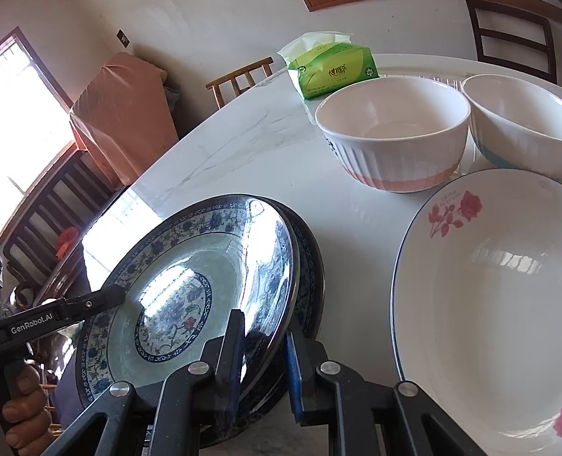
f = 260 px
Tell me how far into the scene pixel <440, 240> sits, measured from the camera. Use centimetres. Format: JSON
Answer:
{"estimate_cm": 13.8}
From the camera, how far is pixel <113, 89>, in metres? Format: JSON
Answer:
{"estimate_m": 1.526}
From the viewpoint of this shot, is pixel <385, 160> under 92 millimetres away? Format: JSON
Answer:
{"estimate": false}
